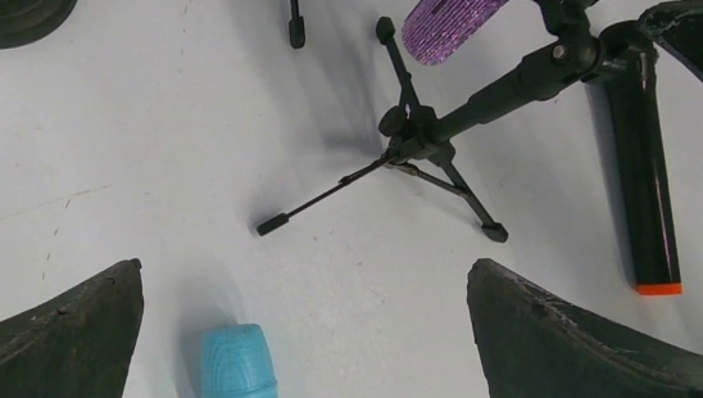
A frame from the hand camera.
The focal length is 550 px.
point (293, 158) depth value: 394 mm
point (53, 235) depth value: 320 mm
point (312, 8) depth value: 423 mm
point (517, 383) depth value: 116 mm
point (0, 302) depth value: 303 mm
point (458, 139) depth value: 455 mm
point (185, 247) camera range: 351 mm
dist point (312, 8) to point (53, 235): 248 mm
